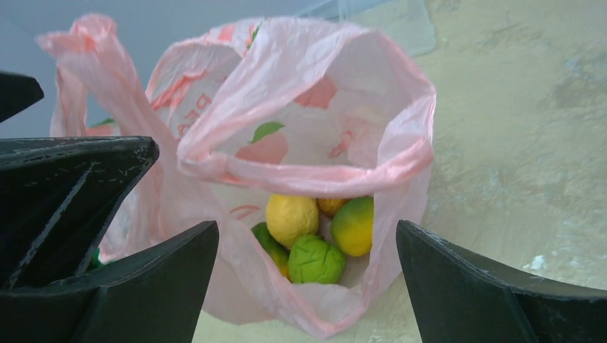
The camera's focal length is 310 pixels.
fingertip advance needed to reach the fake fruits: 14.6 centimetres
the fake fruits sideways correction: 2.0 centimetres left
